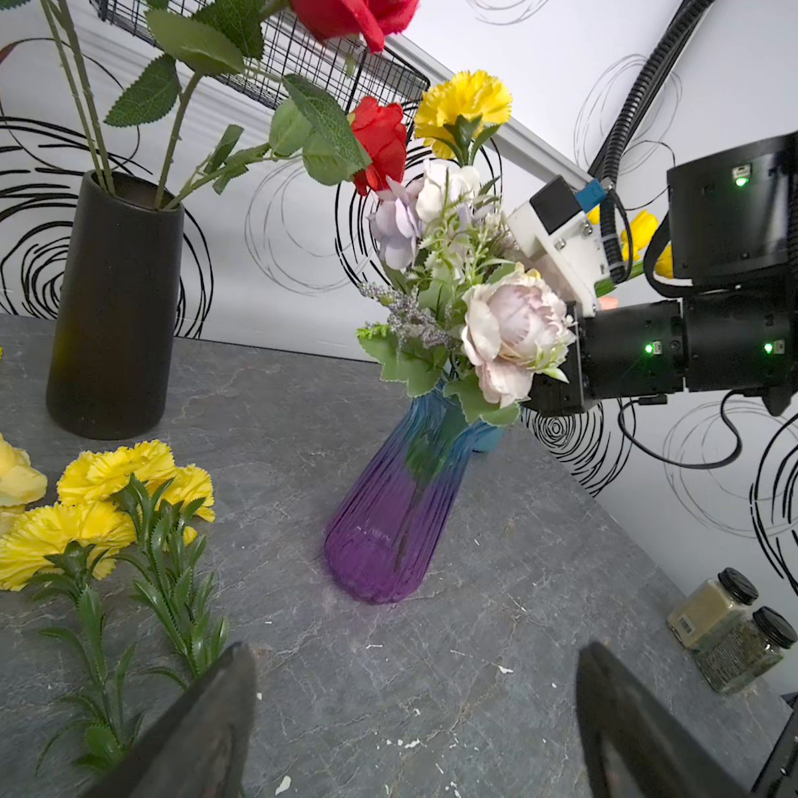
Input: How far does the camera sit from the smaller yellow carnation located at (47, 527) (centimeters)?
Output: ~28.2 centimeters
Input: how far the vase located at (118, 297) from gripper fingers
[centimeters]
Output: ~38.5 centimeters
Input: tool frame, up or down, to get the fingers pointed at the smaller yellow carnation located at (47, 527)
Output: down
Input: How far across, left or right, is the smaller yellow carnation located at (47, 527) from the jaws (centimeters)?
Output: left: 23.5 centimeters
